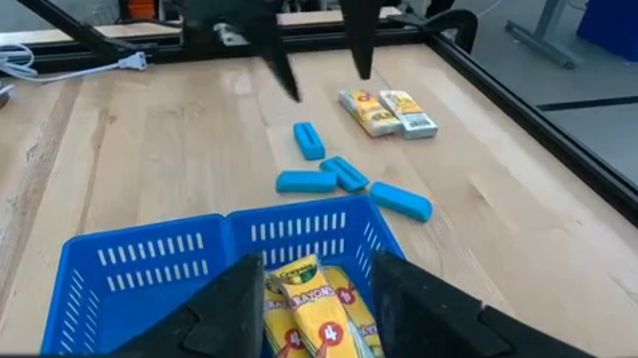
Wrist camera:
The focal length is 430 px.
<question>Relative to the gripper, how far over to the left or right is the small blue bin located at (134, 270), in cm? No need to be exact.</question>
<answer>Just about 12 cm to the left.</answer>
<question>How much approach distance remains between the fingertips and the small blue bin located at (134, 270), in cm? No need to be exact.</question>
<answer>About 19 cm along the axis.</answer>
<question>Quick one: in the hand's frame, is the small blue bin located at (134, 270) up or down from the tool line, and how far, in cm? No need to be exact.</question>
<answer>I'd say 11 cm down.</answer>
